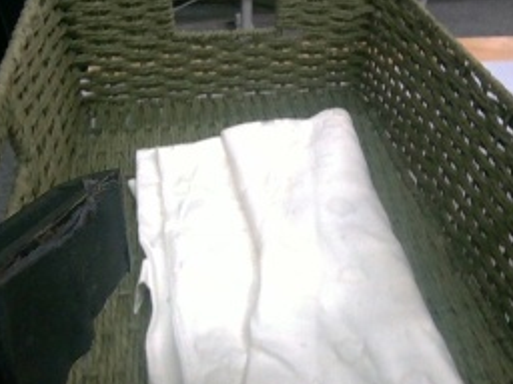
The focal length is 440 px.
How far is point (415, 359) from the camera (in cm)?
21.5
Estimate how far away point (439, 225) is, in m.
0.31
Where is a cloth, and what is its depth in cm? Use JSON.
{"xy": [299, 271], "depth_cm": 25.2}
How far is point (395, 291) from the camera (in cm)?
24.1
